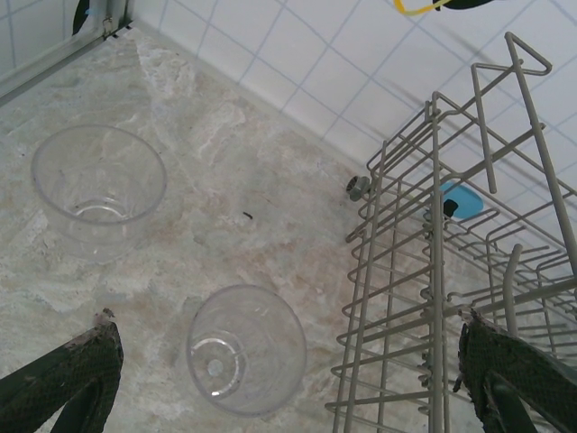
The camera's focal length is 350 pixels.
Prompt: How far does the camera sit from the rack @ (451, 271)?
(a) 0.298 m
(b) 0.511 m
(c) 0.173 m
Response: b

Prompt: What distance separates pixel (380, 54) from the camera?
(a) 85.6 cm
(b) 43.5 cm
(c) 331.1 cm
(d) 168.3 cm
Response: b

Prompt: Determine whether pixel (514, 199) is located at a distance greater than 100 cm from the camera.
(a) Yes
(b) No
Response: b

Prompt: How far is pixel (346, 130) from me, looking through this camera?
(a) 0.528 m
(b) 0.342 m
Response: a

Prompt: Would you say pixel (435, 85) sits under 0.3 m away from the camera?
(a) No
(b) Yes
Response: a

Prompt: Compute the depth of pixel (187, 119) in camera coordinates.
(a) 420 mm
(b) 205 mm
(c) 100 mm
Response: a

